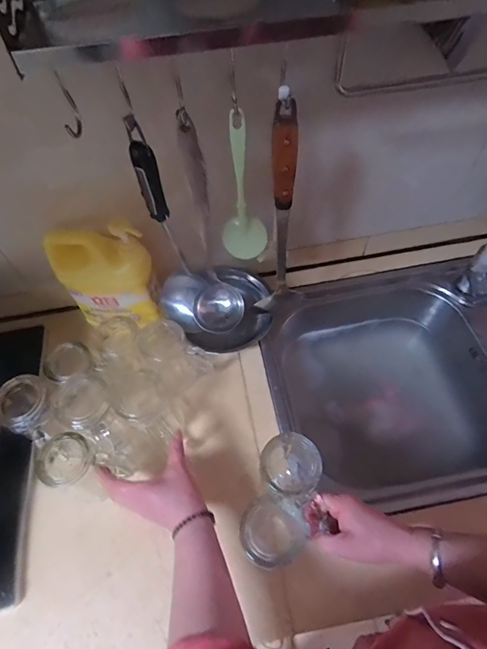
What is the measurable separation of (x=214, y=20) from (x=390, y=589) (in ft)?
2.17

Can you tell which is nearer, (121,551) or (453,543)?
(453,543)

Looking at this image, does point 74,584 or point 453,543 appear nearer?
point 453,543

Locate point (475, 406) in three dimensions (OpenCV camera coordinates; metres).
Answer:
(0.423, 0.149, 0.704)

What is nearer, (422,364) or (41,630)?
(41,630)

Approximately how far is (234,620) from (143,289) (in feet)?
1.47

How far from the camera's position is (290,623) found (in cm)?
47.8

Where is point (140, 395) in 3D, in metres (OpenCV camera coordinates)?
(-0.158, 0.110, 0.597)

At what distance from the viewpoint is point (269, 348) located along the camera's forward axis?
0.72m

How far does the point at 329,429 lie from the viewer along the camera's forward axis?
72.6 centimetres

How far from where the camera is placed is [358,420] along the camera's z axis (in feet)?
2.45

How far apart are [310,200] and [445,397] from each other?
470mm

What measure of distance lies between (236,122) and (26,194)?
35.9 centimetres

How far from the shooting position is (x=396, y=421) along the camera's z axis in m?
0.75

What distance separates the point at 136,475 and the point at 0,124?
1.619 feet

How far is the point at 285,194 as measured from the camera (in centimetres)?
42.9

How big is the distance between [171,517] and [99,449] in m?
0.14

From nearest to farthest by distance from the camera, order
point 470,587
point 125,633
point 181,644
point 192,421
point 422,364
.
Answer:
point 181,644, point 470,587, point 125,633, point 192,421, point 422,364

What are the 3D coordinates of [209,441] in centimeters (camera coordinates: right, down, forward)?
(-5.3, 18.6, 61.4)

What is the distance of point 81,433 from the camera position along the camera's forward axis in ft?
1.67

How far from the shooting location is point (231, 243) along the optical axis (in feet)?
1.65

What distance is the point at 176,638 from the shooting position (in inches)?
13.59

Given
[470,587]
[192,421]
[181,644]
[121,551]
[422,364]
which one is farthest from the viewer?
[422,364]
